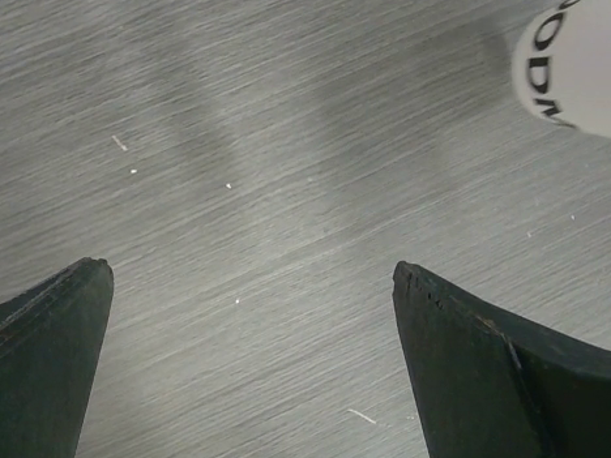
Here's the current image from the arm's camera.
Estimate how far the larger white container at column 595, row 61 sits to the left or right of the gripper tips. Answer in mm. Close to 142 millimeters right.
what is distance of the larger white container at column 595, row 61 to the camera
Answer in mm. Around 210 millimeters.
